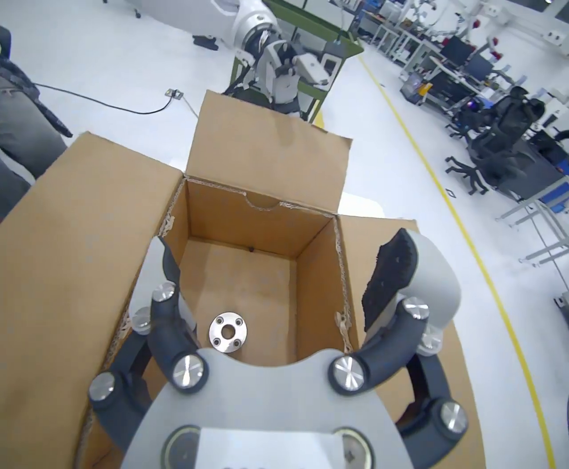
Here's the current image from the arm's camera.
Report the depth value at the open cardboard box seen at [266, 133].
295 millimetres

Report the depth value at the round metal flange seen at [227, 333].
327 millimetres

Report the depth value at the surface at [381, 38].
4231 millimetres

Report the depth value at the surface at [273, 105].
329 millimetres

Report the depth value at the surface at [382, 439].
48 millimetres

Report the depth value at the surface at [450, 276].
76 millimetres

